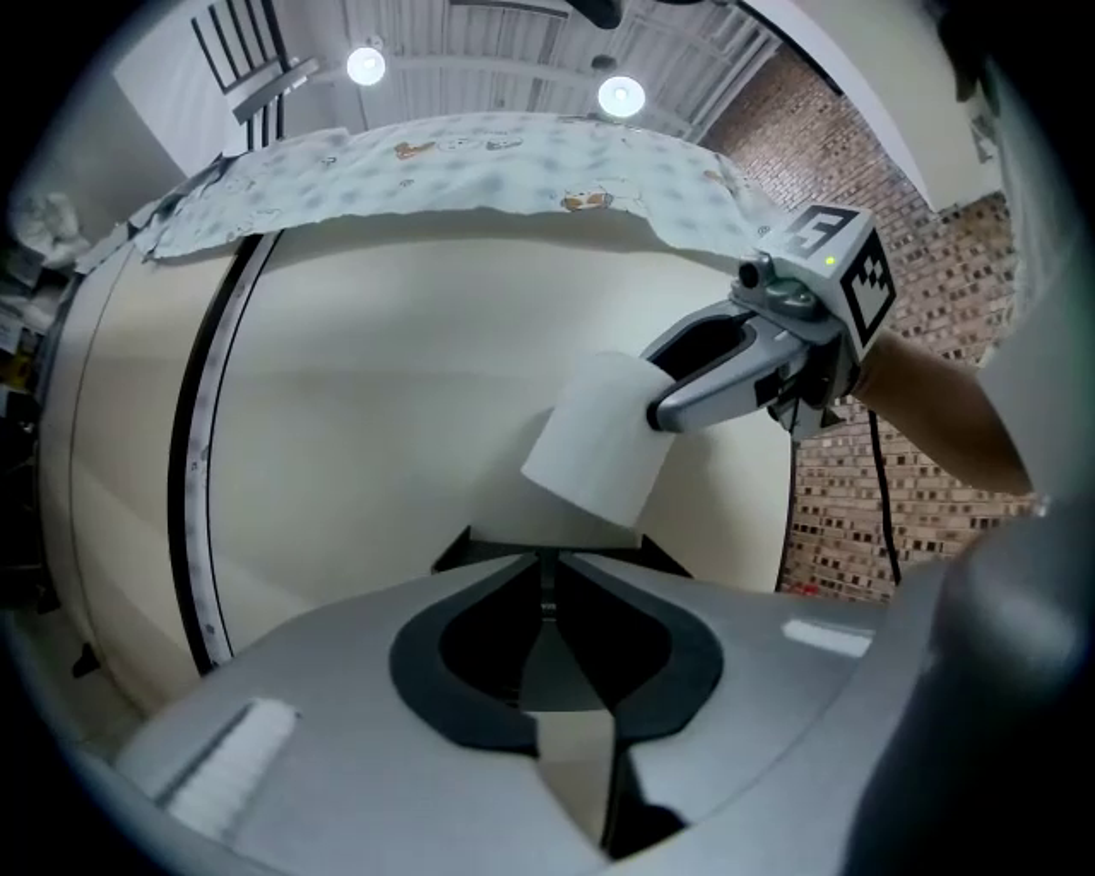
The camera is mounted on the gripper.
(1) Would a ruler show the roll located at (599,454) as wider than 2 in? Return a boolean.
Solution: True
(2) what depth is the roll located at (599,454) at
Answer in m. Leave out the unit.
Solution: 0.151
